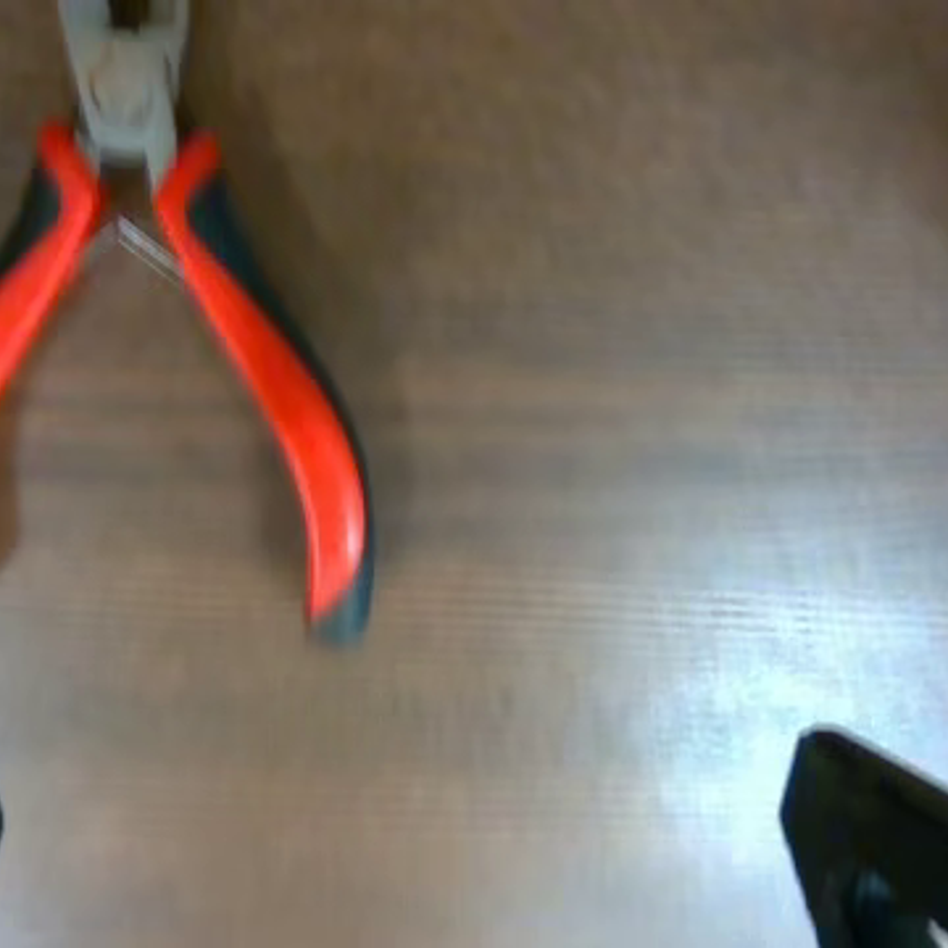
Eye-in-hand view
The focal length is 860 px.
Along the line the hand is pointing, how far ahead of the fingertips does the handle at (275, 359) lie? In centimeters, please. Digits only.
4.9
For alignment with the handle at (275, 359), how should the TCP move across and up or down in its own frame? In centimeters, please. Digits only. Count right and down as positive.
[-1.7, -3.3]
